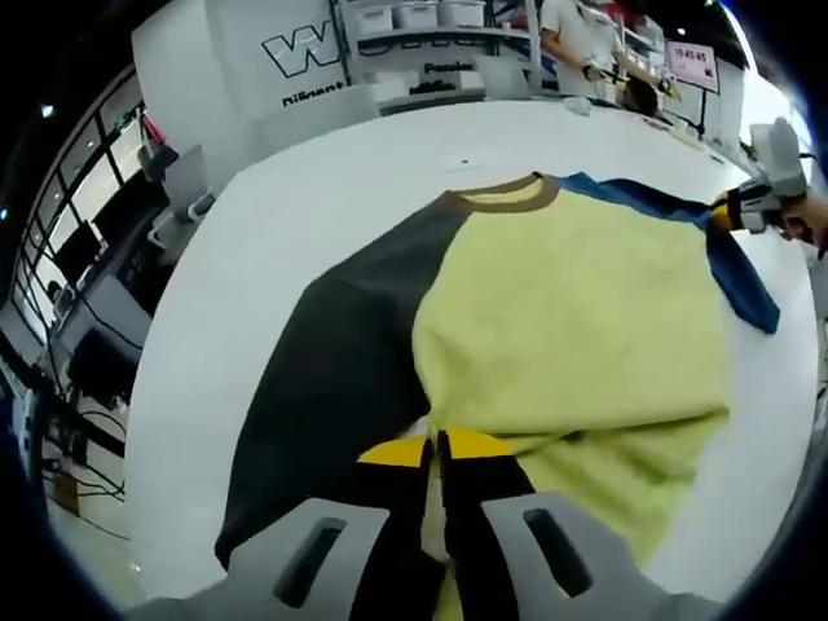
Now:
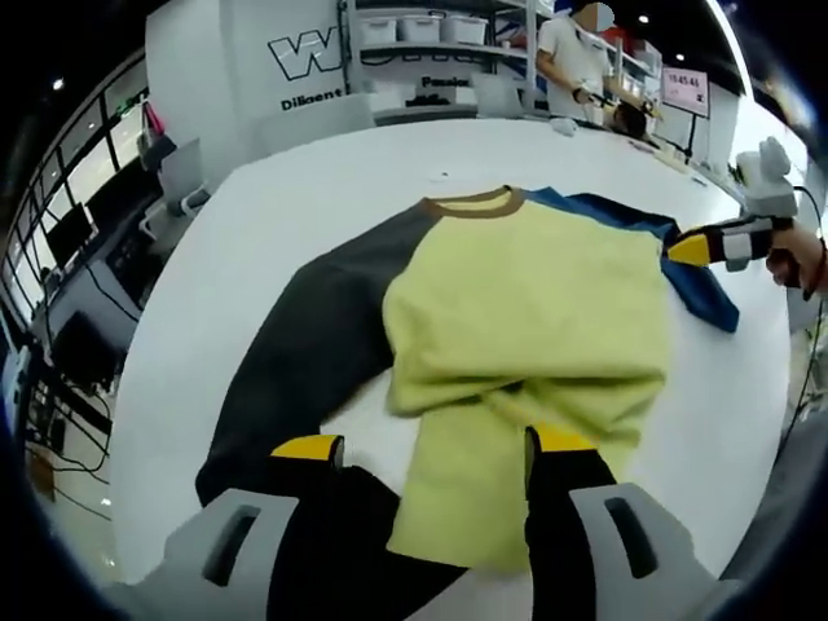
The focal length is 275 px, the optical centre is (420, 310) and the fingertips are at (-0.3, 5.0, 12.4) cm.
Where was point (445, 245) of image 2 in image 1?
[477, 246]
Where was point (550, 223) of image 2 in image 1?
[589, 214]
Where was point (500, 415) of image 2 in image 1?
[557, 466]
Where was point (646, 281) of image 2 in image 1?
[695, 281]
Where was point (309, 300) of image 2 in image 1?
[325, 323]
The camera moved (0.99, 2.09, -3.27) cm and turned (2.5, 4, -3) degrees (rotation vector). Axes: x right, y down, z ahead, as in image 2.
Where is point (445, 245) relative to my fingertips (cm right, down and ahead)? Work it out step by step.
In image 1: (477, 246)
Lens distortion: small
Without the rotation = (477, 246) rotated by (-2.5, -4, 3) degrees = (460, 262)
Shift in y = 262 - 245 = 17 px
Pixels from centre = 262 - 310 = -48 px
Depth = (focal length · move down - pixels from centre · move ahead) / shift = (275 · 2.09 - (-48) · (-3.27)) / 17 = (574.75 - 156.96) / 17 = 417.79 / 17 = 24.6 cm
Right of the camera ≈ 2.3 cm
Down from the camera ≈ -6.0 cm
Offset = (right, down, depth) - fingertips = (2.3, -6.0, 24.6) - (-0.3, 5.0, 12.4) = (2.6, -11.0, 12.2) cm
If I closed now, would that point be between the fingertips? no
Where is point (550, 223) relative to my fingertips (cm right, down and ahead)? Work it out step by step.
In image 1: (589, 214)
Lens distortion: too large to triangulate
Estimated depth ≈ 26.9 cm
Right of the camera ≈ 14.4 cm
Down from the camera ≈ -9.7 cm
Offset = (right, down, depth) - fingertips = (14.4, -9.7, 26.9) - (-0.3, 5.0, 12.4) = (14.7, -14.7, 14.5) cm
If I closed now, would that point be between the fingertips? no
